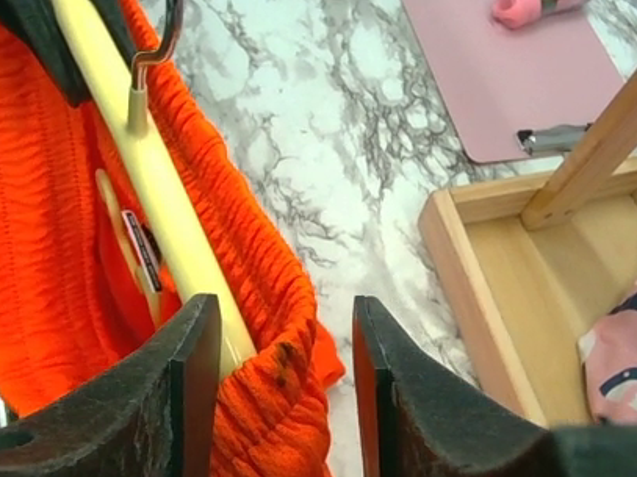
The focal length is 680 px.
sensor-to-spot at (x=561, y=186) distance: 0.565 m
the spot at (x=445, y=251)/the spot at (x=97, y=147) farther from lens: the spot at (x=445, y=251)
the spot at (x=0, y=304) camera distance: 0.255 m
